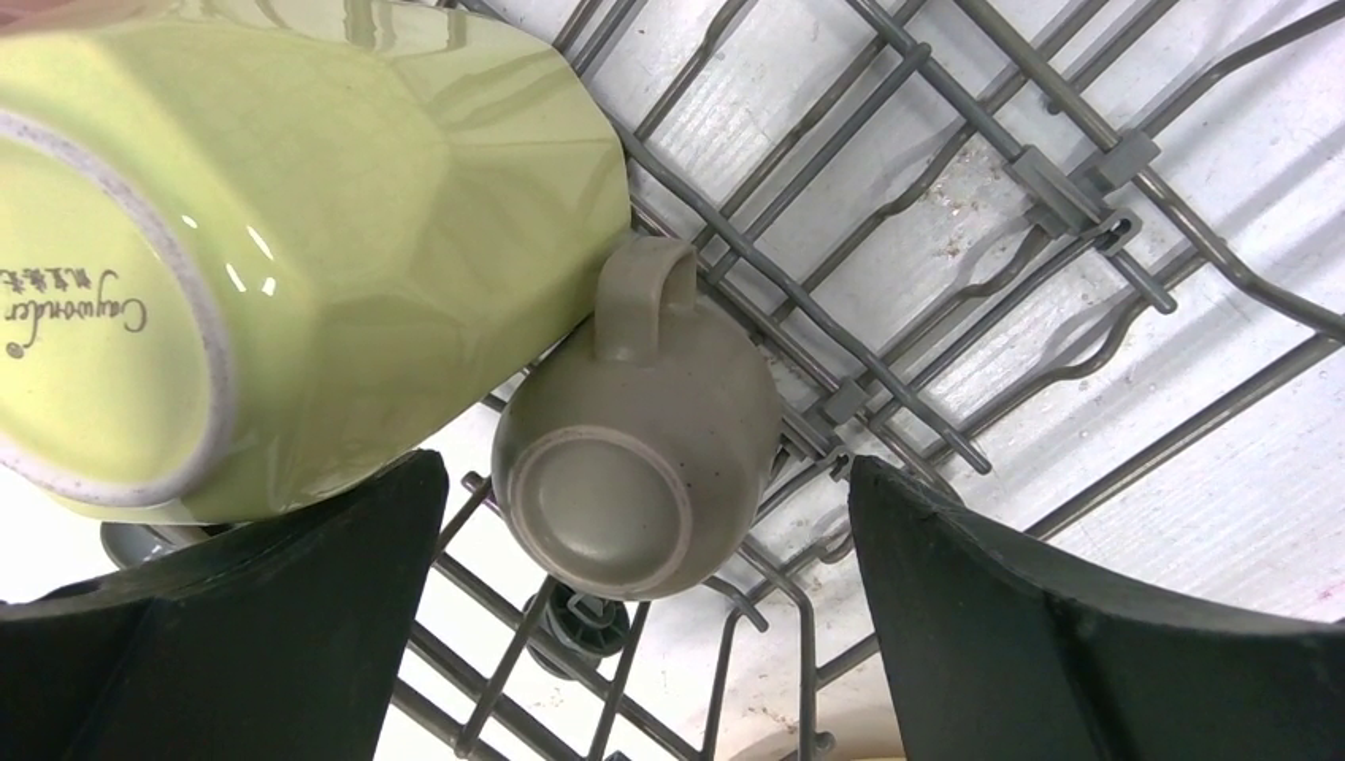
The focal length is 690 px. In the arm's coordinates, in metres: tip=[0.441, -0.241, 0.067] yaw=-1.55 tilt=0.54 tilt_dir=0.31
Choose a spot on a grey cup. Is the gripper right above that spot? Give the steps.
Grey cup: at (636, 436)
Going straight down, the gripper lands at: (645, 466)
Offset right in the picture ≈ 0.001 m
Offset up in the picture ≈ 0.013 m
Picture right, in the arm's axes = (cos(yaw), sin(yaw)) = (cos(-1.55), sin(-1.55)) = (0.021, -1.000)
Picture up, in the arm's axes = (-sin(yaw), cos(yaw)) = (1.000, 0.021)
Move = offset right * picture right + offset up * picture up = 0.001 * (0.021, -1.000) + 0.013 * (1.000, 0.021) = (0.013, -0.001) m
New position = tip + move = (0.441, -0.241) + (0.013, -0.001) = (0.454, -0.242) m
Length of the move = sqrt(0.013^2 + (-0.001)^2) = 0.013 m
Lined up (within 0.02 m)? 0.013 < 0.02, so yes
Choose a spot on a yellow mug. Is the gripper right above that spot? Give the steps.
Yellow mug: at (314, 213)
Going straight down, the gripper lands at: (645, 466)
Offset right in the picture ≈ -0.027 m
Offset up in the picture ≈ 0.061 m
Picture right, in the arm's axes = (cos(yaw), sin(yaw)) = (cos(-1.55), sin(-1.55)) = (0.021, -1.000)
Picture up, in the arm's axes = (-sin(yaw), cos(yaw)) = (1.000, 0.021)
Move = offset right * picture right + offset up * picture up = -0.027 * (0.021, -1.000) + 0.061 * (1.000, 0.021) = (0.060, 0.028) m
New position = tip + move = (0.441, -0.241) + (0.060, 0.028) = (0.501, -0.213) m
Length of the move = sqrt(0.060^2 + 0.028^2) = 0.066 m
Lined up (within 0.02 m)? 0.066 >= 0.02, so no
